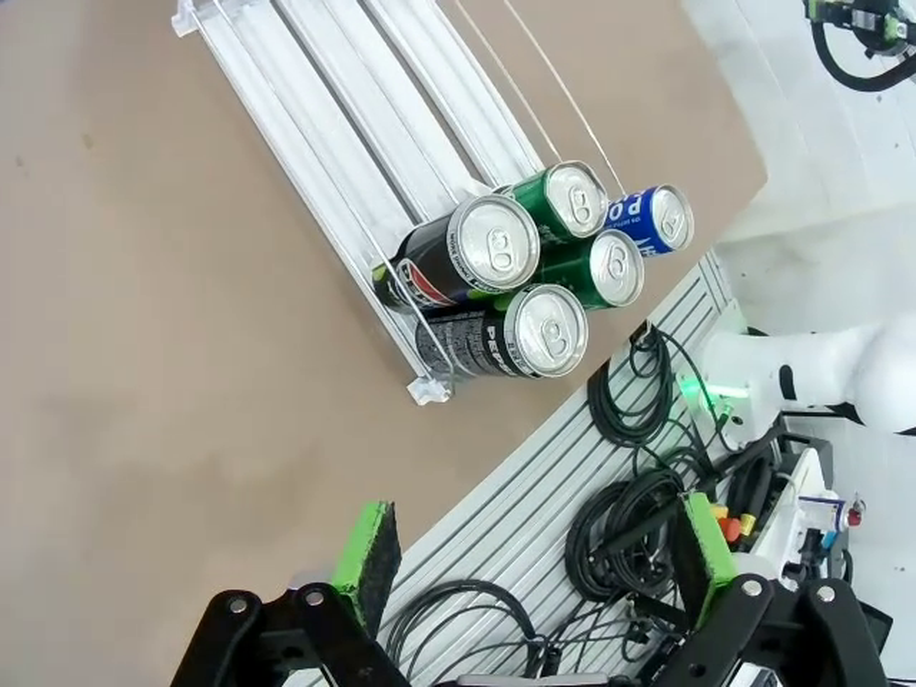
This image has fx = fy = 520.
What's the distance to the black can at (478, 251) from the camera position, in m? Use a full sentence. Measured from the camera, the black can at (478, 251) is 0.273 meters away.
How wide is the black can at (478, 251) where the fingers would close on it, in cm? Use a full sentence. To grasp the black can at (478, 251), the gripper must open about 5.0 centimeters.
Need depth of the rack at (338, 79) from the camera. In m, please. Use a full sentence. Relative to the camera, the rack at (338, 79) sits at a depth of 0.374 meters.
